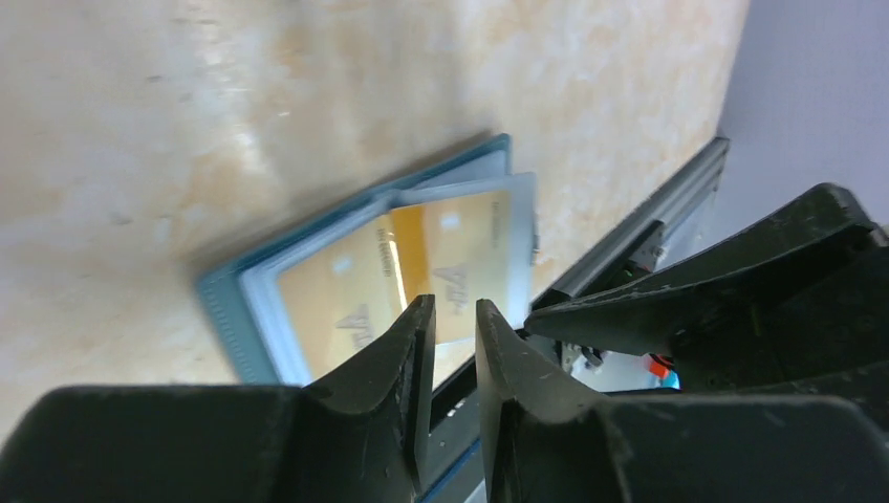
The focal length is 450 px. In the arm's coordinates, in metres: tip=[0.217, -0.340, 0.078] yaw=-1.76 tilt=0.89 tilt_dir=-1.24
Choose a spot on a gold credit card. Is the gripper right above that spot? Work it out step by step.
Gold credit card: pixel (452, 231)
Spot straight below the gripper: (353, 257)
Offset right in the picture ~ 0.051 m
Offset up in the picture ~ -0.004 m
Picture right, in the arm's axes = (cos(yaw), sin(yaw)) = (cos(-1.76), sin(-1.76)) = (-0.188, -0.982)
Picture up, in the arm's axes = (-sin(yaw), cos(yaw)) = (0.982, -0.188)
Move = offset right * picture right + offset up * picture up = 0.051 * (-0.188, -0.982) + (-0.004) * (0.982, -0.188) = (-0.014, -0.049) m
Target = tip + move = (0.217, -0.340) + (-0.014, -0.049) = (0.203, -0.389) m
Length of the move = sqrt((-0.014)**2 + (-0.049)**2) = 0.051 m
Lined up (within 0.02 m)? 0.051 >= 0.02, so no
